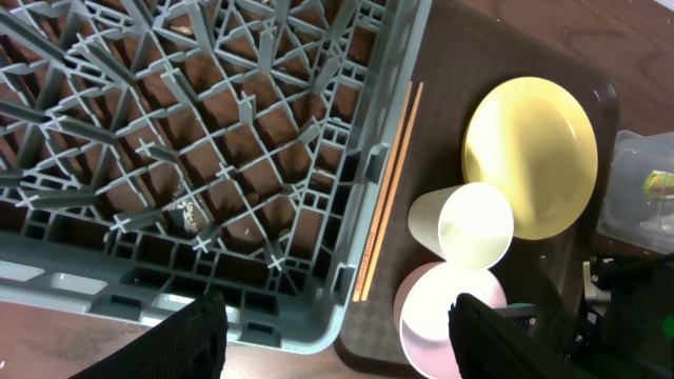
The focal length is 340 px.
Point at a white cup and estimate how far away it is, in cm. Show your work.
Location: (459, 216)
Edge pixels: (453, 186), (470, 269)
Size in pixels = √((470 − 453)² + (269 − 186)²) = 85 px
True size ≈ 7.3 cm
Depth = focal length × true size ÷ size in pixels = 340 × 7.3 ÷ 85 = 29.2 cm
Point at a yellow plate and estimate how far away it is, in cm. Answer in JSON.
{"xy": [530, 143], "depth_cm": 40.6}
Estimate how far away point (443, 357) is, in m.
0.36
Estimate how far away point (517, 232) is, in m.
0.39
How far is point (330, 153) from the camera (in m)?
0.34
